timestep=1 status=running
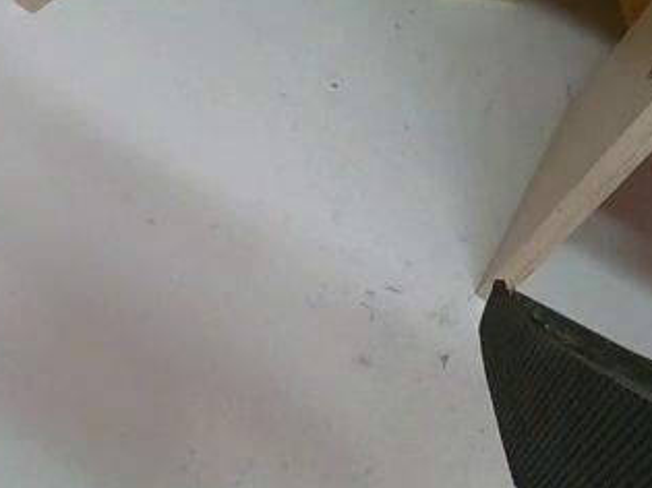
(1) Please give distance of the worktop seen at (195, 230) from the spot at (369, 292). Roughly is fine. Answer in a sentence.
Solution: Measured in 3D, the distance from the worktop seen at (195, 230) to the spot at (369, 292) is 8 centimeters.
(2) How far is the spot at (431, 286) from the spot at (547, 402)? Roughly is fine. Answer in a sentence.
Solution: The straight-line distance between the spot at (431, 286) and the spot at (547, 402) is 23 centimeters.
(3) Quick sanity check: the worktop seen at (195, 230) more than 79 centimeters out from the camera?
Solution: no
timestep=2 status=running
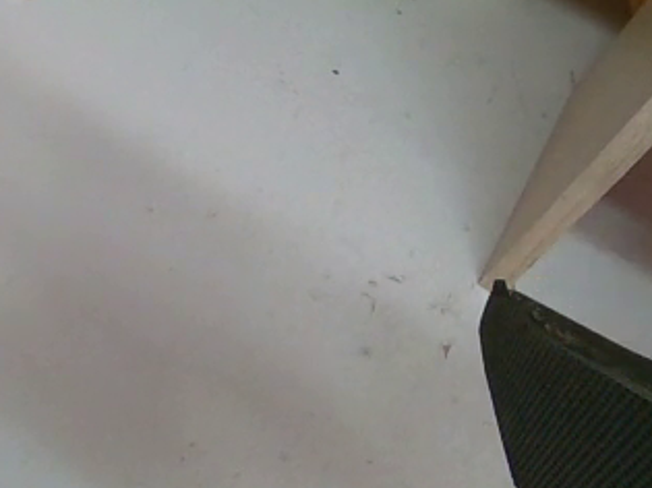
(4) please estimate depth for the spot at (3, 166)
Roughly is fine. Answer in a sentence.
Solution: The estimated depth of the spot at (3, 166) from the camera is 31 centimeters.
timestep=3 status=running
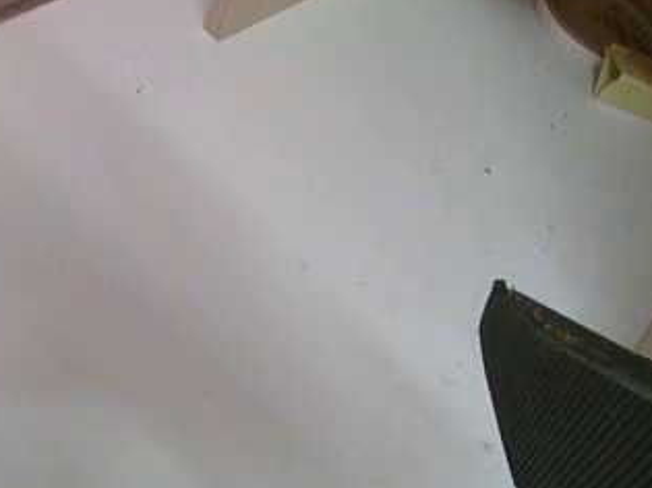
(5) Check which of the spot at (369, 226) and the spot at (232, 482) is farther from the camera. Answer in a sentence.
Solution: Between the spot at (369, 226) and the spot at (232, 482), the more distant from the lens is the spot at (369, 226).
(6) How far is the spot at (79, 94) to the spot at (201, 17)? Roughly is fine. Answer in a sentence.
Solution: Measured in 3D, the distance from the spot at (79, 94) to the spot at (201, 17) is 9 centimeters.
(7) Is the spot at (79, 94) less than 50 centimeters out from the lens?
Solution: yes
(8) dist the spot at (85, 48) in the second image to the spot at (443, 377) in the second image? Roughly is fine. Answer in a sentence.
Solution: The segment joining the spot at (85, 48) in the second image and the spot at (443, 377) in the second image has a length of 21 centimeters.
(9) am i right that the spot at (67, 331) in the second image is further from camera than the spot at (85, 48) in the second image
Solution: no
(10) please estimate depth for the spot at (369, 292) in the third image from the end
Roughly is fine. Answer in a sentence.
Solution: The distance from the camera to the spot at (369, 292) in the third image from the end is 34 centimeters.
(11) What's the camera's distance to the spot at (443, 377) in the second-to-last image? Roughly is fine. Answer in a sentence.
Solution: Along the camera's viewing axis, the spot at (443, 377) in the second-to-last image is 33 centimeters out.
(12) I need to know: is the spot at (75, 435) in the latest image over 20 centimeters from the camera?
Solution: yes
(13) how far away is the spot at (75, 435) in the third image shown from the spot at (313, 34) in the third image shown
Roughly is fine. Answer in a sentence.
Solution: The direct distance between the spot at (313, 34) in the third image shown and the spot at (75, 435) in the third image shown works out to 25 centimeters.
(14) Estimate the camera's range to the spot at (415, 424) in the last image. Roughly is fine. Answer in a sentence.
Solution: The distance between the lens and the spot at (415, 424) in the last image is 32 centimeters.
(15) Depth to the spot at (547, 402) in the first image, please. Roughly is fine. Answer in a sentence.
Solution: The spot at (547, 402) in the first image sits 12 centimeters from the camera.
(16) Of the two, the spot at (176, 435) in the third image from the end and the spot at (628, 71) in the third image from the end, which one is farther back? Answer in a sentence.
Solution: Of the spot at (176, 435) in the third image from the end and the spot at (628, 71) in the third image from the end, the one with the larger depth is the spot at (628, 71) in the third image from the end.
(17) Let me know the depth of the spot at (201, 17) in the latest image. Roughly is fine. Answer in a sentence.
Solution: The distance from the camera to the spot at (201, 17) in the latest image is 40 centimeters.
